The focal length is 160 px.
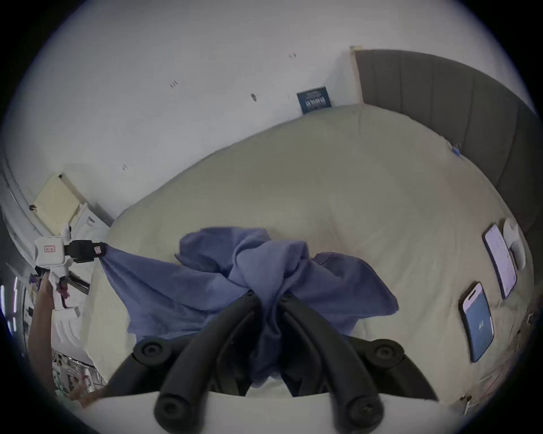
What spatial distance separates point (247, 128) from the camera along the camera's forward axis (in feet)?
2.617

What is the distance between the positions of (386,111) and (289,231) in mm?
674

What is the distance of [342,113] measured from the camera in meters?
0.599

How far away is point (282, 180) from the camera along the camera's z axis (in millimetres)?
435

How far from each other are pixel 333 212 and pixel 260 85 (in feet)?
2.493

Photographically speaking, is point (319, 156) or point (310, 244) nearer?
point (310, 244)

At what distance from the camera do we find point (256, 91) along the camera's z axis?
660 mm

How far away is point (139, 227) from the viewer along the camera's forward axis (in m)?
0.641

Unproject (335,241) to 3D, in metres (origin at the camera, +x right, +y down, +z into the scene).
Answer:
(0.115, 0.044, 0.274)

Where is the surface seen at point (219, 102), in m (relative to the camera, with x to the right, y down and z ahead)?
(-0.273, -0.594, 0.668)

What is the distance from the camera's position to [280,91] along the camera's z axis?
0.671m

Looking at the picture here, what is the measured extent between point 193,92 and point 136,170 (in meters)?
0.653

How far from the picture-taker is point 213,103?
66.5cm

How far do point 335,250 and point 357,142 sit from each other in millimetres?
362

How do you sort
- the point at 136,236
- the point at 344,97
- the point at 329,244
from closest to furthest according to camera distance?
the point at 329,244 → the point at 136,236 → the point at 344,97

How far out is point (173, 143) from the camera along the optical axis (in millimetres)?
764

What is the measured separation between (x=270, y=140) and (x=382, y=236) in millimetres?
586

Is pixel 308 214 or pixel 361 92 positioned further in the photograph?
pixel 361 92

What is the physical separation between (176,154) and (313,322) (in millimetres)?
1057

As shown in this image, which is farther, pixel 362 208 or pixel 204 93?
pixel 204 93

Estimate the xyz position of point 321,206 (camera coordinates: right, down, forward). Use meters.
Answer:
(0.107, -0.022, 0.330)

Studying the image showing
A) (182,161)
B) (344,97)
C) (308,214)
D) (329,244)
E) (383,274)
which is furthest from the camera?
(182,161)

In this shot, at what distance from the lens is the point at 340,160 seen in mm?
398
